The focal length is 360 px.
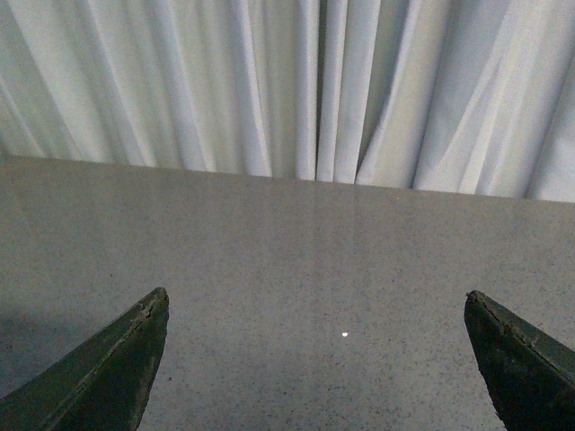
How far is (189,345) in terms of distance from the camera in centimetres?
36.8

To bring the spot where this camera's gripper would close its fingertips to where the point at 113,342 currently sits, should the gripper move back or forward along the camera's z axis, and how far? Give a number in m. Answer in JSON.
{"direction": "back", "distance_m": 0.025}

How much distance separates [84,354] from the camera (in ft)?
0.234

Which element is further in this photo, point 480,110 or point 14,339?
point 480,110

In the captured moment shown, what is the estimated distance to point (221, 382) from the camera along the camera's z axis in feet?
1.087

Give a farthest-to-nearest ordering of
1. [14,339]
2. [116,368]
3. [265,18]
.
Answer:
[265,18]
[14,339]
[116,368]

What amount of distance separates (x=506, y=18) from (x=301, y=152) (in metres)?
0.348

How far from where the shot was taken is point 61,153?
2.597ft

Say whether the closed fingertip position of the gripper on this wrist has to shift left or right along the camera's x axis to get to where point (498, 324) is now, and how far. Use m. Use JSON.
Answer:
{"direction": "right", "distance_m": 0.042}

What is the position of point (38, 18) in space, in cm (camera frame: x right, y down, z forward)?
(-44.3, -35.8, 63.0)

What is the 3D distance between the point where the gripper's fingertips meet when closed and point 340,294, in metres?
0.334

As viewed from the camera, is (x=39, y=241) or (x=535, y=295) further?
(x=39, y=241)

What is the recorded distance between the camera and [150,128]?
28.46 inches

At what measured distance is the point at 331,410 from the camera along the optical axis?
0.306 m

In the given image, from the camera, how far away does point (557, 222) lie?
1.761 feet

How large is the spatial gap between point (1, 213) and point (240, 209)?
410 millimetres

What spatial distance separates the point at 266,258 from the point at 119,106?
44.8 centimetres

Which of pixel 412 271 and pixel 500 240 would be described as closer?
pixel 412 271

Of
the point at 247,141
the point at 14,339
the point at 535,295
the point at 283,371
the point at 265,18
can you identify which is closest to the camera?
the point at 283,371

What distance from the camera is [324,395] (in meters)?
0.318

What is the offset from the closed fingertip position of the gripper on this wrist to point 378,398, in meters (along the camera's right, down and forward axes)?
(0.072, 0.135, 0.214)

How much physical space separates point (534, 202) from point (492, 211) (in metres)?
0.082

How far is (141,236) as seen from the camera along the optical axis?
536mm

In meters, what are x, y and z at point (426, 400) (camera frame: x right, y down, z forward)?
(0.121, 0.159, 0.311)

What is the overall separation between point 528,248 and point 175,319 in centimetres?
47.0

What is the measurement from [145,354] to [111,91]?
2.343 ft

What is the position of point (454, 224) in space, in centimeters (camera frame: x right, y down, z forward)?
(25.2, 0.6, 53.9)
